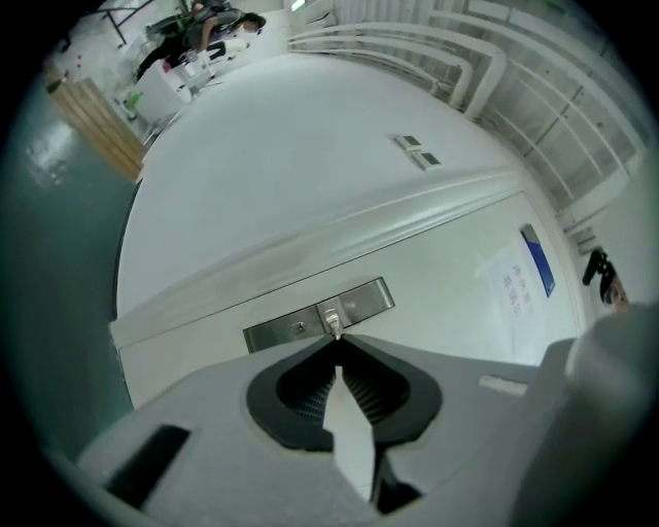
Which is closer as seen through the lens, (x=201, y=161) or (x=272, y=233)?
(x=272, y=233)

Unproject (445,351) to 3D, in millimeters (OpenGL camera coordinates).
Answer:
(252, -200, -272)

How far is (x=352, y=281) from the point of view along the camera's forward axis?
31.6cm

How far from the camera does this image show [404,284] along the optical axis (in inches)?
12.67

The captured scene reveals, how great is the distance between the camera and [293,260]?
1.053 feet

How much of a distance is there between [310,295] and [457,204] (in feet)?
1.603

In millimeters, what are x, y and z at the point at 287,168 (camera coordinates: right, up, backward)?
(-134, 284, -420)

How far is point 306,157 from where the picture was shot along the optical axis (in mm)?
437

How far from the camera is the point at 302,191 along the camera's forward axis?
38.5 cm

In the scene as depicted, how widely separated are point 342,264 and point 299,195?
21.4cm

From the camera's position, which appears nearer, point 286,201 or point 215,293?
point 215,293

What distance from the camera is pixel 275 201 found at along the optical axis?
372 millimetres

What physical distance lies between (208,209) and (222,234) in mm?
120

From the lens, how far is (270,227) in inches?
13.47

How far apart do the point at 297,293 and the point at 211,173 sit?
0.526 m

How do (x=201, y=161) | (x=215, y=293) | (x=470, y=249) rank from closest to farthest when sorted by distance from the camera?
1. (x=215, y=293)
2. (x=470, y=249)
3. (x=201, y=161)

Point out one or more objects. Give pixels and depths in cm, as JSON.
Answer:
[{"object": "lock plate", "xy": [360, 304], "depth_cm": 30.0}]

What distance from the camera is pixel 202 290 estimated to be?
0.966 ft
